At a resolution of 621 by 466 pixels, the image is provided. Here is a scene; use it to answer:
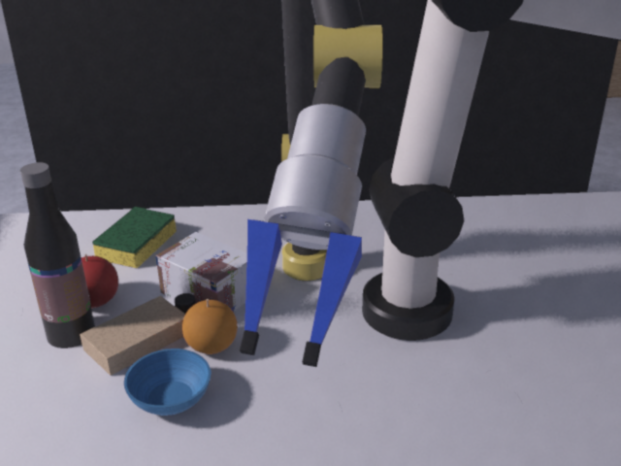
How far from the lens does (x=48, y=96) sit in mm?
1391

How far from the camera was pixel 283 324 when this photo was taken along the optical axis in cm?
94.3

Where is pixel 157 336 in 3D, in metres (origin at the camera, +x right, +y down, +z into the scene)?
(-0.185, 0.125, 0.891)

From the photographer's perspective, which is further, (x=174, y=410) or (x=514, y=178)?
(x=514, y=178)

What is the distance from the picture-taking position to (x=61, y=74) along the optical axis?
137.1cm

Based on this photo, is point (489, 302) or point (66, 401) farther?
point (489, 302)

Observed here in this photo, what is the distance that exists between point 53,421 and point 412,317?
427mm

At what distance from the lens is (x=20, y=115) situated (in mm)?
3346

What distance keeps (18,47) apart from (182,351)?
78.3 centimetres

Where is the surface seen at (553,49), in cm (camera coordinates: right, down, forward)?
(46.2, -35.0, 140.1)

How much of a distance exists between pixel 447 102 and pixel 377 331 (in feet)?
0.999

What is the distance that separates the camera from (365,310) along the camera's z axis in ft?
3.070

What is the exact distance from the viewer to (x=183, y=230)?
1148 mm

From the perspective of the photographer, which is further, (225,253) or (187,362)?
(225,253)

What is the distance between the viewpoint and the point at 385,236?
89.1cm

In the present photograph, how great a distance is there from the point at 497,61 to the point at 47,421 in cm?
103.2

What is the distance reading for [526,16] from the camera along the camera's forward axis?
75.6cm
